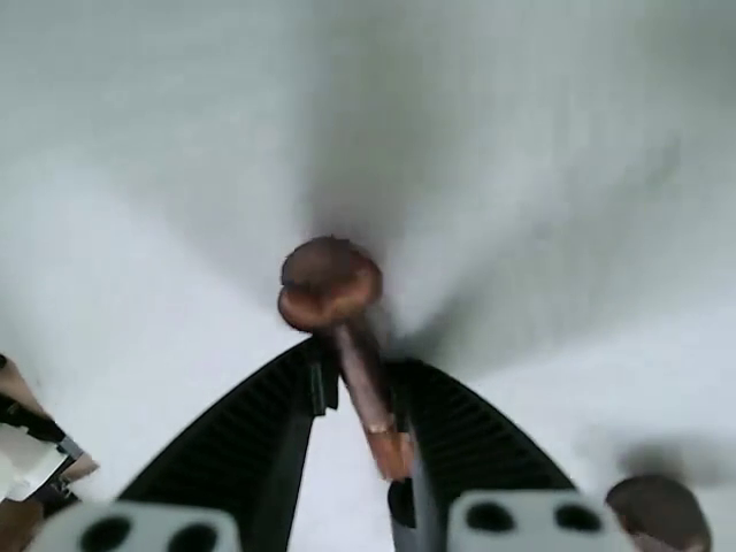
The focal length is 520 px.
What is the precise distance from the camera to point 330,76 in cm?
9.9

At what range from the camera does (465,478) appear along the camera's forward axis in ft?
0.284

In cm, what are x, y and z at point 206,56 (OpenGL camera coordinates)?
(-3.2, 4.4, -10.5)

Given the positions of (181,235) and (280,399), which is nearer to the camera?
(280,399)

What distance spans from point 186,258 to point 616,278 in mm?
106

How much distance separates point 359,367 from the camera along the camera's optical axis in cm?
12.6

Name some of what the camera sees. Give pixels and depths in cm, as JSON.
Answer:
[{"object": "copper bolt", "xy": [330, 282], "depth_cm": 11.5}]

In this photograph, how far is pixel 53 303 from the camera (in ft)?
0.571

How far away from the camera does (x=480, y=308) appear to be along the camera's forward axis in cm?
12.0

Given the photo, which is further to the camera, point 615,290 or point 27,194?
point 27,194

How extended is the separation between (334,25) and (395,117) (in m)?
0.019

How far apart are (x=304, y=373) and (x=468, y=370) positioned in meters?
0.043

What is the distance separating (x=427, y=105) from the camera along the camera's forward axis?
97mm

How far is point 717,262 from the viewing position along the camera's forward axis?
0.097m

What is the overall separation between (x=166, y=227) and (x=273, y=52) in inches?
2.32

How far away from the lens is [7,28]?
0.115 m

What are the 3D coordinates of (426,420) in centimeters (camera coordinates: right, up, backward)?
(1.2, -2.9, -10.4)
